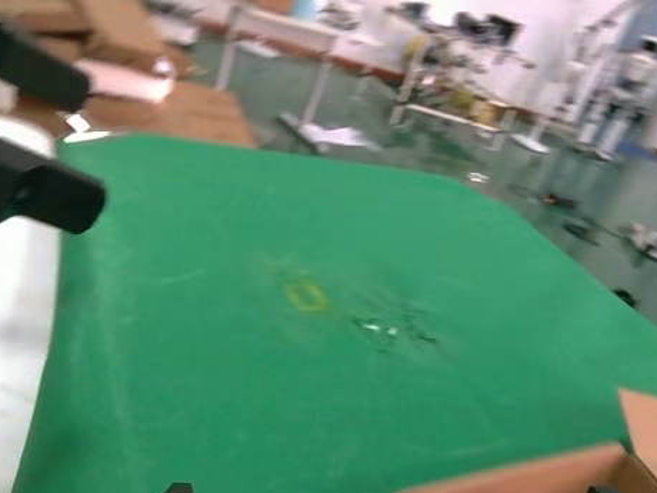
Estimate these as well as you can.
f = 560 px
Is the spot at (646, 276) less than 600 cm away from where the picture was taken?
Yep

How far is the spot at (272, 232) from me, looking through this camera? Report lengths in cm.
54 cm

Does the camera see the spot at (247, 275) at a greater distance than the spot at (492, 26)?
Nope

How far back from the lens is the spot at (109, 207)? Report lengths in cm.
48 cm

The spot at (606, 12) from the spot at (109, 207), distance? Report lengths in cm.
617 cm

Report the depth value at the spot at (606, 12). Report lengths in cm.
543 cm

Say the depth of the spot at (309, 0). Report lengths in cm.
283 cm

